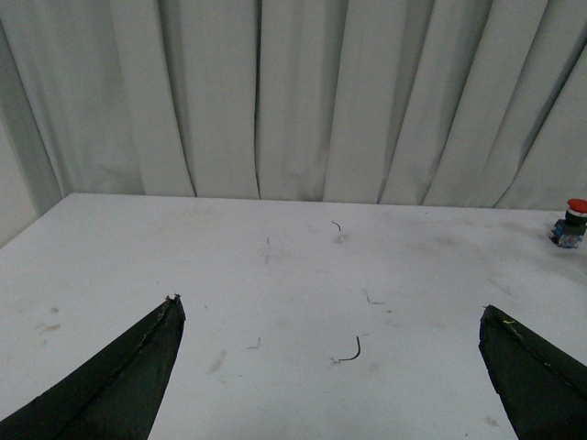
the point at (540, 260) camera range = 22 inches.
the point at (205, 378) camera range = 14 inches.
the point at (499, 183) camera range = 26 inches.
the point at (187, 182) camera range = 27 inches.
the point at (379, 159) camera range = 25 inches.
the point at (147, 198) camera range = 27 inches.
